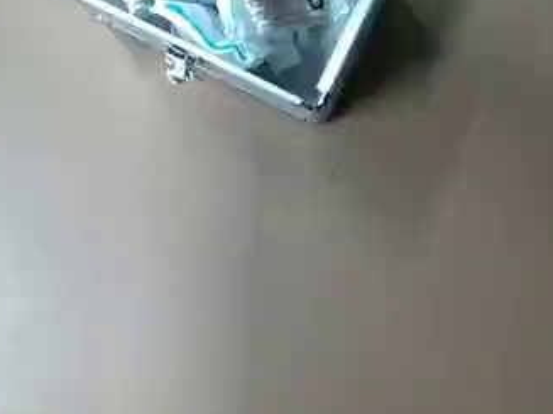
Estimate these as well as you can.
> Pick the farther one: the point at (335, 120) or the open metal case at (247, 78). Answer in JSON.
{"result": "point at (335, 120)"}
